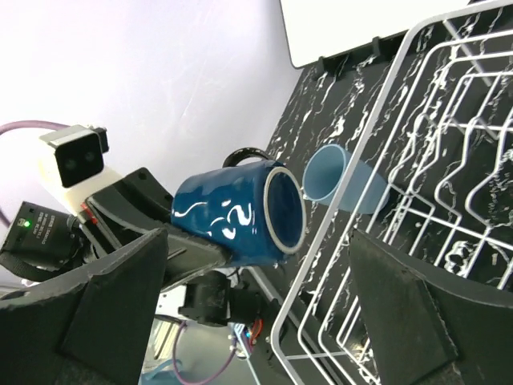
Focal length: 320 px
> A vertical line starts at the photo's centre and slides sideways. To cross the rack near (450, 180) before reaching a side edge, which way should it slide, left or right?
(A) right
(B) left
(A) right
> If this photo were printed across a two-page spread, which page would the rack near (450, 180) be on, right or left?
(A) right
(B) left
(A) right
